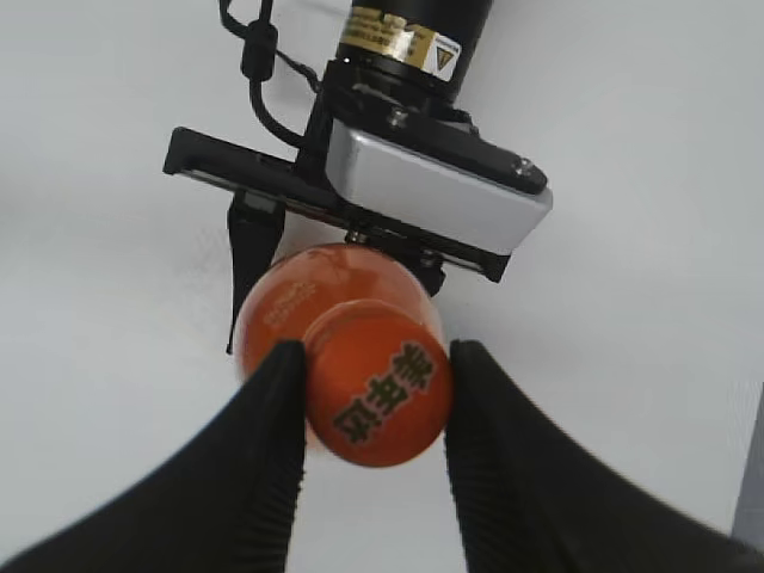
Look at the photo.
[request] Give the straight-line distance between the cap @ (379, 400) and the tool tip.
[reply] 1.5 cm
